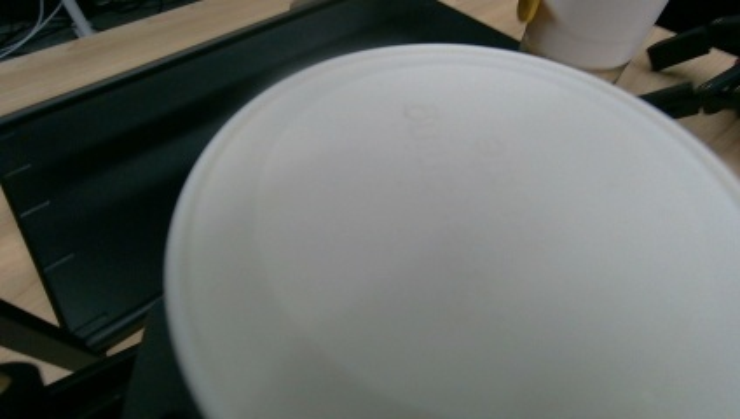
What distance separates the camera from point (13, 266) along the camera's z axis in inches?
7.84

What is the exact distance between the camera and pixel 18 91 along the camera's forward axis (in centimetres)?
28.3

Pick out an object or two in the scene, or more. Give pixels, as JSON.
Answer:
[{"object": "jar", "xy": [587, 32]}]

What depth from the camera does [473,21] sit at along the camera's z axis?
0.354m

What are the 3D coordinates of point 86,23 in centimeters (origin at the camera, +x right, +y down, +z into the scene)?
(-119.5, -78.5, 158.2)

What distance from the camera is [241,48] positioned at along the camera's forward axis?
1.027 ft

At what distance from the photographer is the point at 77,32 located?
5.329ft

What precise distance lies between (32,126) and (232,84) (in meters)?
0.132

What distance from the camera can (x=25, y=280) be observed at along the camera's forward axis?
0.194 meters

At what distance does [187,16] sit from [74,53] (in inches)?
4.01

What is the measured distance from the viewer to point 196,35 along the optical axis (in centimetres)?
34.1

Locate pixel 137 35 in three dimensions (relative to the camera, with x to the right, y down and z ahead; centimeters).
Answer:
(-20.9, -15.6, 33.7)

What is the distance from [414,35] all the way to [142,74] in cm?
22.3

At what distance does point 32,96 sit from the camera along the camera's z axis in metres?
0.280

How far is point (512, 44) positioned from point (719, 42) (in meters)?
0.159
